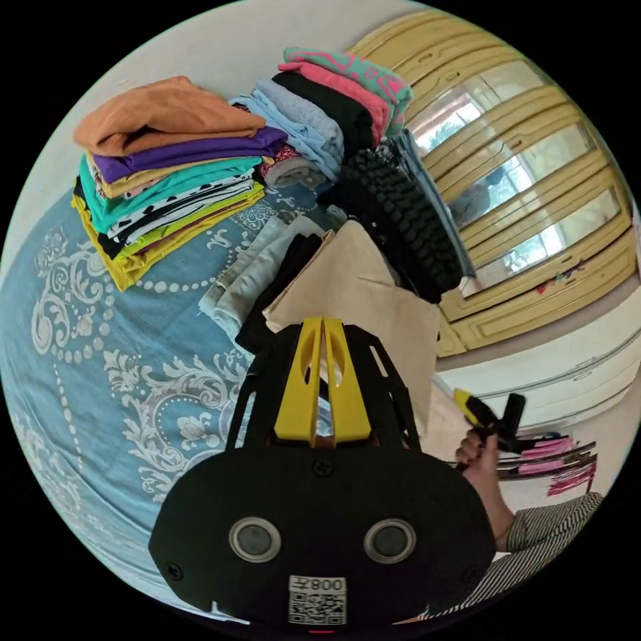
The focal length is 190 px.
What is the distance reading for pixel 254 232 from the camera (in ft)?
1.448

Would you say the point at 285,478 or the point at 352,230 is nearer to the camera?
the point at 285,478

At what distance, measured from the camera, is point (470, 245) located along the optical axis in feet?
3.123

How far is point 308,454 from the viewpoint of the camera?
1.99 inches

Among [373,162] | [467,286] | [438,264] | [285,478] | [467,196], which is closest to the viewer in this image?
[285,478]

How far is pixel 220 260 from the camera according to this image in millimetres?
373

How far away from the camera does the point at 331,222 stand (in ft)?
2.023

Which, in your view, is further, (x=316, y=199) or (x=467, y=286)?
(x=467, y=286)

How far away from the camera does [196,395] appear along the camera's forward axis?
274mm

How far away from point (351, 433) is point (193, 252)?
46.1cm

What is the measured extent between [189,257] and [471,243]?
1.469 m

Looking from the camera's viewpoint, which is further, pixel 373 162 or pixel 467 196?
pixel 467 196

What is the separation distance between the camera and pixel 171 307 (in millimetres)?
290

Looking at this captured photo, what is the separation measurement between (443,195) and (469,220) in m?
0.242

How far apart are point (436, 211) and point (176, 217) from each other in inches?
26.39

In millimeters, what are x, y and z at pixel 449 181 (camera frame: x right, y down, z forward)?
(723, -842, 733)

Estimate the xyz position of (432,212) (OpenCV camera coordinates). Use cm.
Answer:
(31.9, -33.7, 43.6)

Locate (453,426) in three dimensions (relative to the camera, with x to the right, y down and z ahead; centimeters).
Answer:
(184.6, 142.3, 204.8)

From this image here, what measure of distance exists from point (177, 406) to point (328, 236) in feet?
1.453

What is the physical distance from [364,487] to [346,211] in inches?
28.00

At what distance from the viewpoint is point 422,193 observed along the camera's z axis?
0.417 meters

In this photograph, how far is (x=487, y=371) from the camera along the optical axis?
1476mm

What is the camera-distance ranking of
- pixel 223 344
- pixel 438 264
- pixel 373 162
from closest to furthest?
1. pixel 223 344
2. pixel 373 162
3. pixel 438 264
